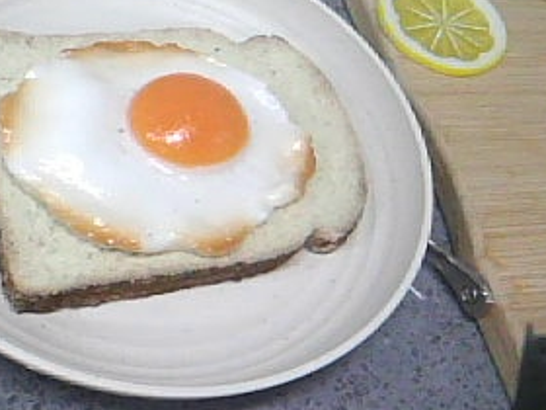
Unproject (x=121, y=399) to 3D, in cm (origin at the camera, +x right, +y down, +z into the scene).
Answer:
(-4.5, 5.8, 28.7)

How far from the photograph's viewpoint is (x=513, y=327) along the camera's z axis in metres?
0.333

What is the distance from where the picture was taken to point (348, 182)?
0.341 meters

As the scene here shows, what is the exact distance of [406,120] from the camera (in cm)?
35.5

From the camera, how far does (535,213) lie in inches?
14.60

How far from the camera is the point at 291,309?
1.041ft

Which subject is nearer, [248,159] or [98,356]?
[98,356]

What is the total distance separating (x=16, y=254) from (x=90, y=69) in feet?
0.243

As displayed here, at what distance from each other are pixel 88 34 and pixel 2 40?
33 mm

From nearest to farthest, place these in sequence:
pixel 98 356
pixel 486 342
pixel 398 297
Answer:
1. pixel 98 356
2. pixel 398 297
3. pixel 486 342

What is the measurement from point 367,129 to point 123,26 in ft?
0.341

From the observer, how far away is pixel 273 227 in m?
0.317

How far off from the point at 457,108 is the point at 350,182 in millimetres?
77

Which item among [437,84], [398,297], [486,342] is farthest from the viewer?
[437,84]

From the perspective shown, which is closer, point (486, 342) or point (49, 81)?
point (49, 81)

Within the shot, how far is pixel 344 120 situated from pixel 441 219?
2.12 inches

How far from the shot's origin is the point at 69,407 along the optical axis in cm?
28.1

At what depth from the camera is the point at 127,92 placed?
1.057 feet

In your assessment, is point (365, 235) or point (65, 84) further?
point (365, 235)

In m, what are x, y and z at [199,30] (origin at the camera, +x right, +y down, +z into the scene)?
(-0.028, -0.067, 0.362)

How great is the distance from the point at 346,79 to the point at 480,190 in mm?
66

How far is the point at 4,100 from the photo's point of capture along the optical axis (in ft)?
1.004

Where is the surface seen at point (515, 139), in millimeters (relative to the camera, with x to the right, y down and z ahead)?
(98, -27, 392)
